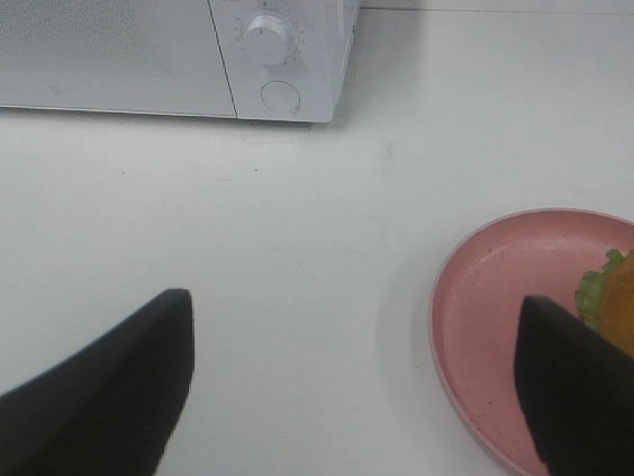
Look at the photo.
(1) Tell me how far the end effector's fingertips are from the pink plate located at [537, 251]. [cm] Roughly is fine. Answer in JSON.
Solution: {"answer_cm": 33}
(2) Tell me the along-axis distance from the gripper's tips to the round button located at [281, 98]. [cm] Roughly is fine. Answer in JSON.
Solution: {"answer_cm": 41}
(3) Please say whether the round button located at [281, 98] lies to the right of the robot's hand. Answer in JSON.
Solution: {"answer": false}
